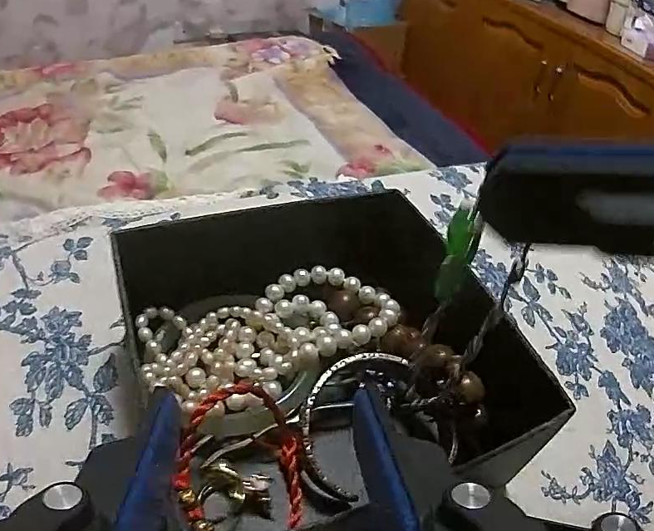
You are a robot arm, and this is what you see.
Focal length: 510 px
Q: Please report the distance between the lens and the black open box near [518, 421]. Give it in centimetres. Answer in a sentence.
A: Relative to the camera, the black open box near [518, 421] sits at a depth of 17.4cm.
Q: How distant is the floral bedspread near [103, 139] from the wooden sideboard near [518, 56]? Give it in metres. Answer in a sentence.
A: The straight-line distance between the wooden sideboard near [518, 56] and the floral bedspread near [103, 139] is 1.216m.
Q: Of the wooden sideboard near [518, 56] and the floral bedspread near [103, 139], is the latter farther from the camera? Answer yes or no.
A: no
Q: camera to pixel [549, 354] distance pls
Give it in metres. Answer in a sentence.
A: Pixel [549, 354] is at a depth of 0.247m.
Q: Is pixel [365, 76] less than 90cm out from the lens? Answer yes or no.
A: no
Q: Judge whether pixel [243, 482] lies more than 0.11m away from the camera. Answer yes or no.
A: yes
